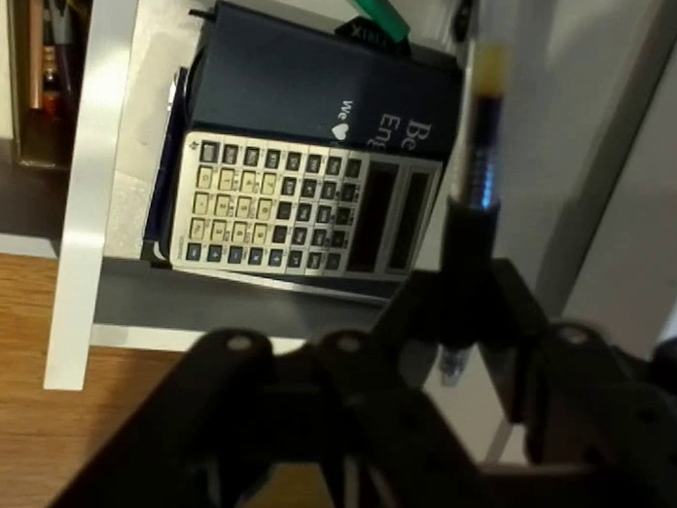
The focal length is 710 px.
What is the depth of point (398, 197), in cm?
37.3
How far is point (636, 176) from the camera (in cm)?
18.5
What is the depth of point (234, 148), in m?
0.337
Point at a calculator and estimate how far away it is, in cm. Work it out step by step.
Pixel: (294, 208)
Edges: (297, 274), (312, 145)
Apparent size = √((312 − 297)² + (274 − 145)²) = 130 px
Actual size ≈ 7.0 cm
Depth = focal length × actual size / apparent size = 710 × 7.0 / 130 = 38.2 cm
